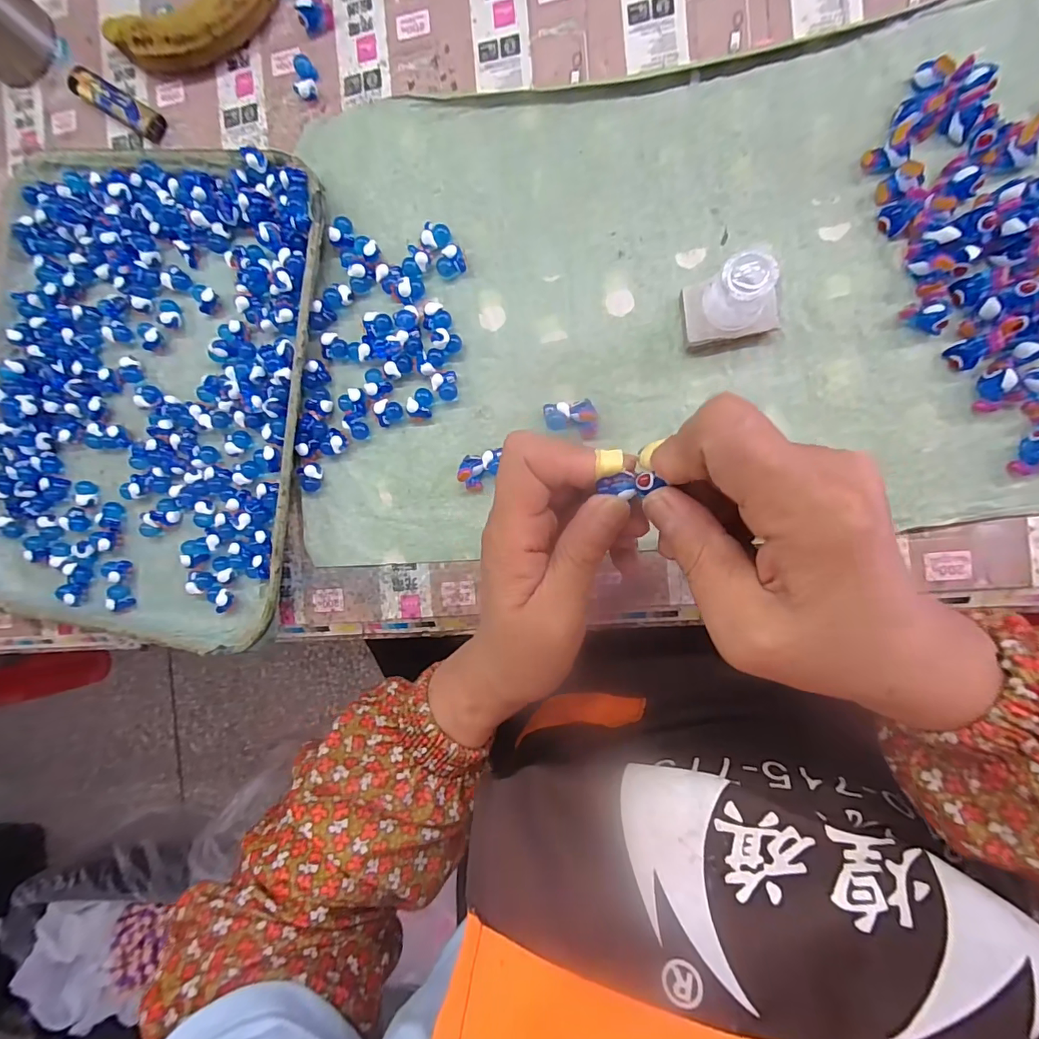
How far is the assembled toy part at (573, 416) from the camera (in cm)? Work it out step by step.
Endpoints: (543, 418), (598, 418)
True span ≈ 3.4 cm
Span in the image = 598 - 543 = 55 px
Focal length ≈ 470 px
Distance from the camera = focal length * true span / span in the image = 470 * 3.4 / 55 = 29.1 cm
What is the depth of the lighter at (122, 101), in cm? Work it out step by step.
Endpoints: (67, 73), (165, 135)
True span ≈ 8.3 cm
Span in the image = sqrt((165 - 67)^2 + (135 - 73)^2) = 116 px
Distance from the camera = focal length * true span / span in the image = 470 * 8.3 / 116 = 33.6 cm
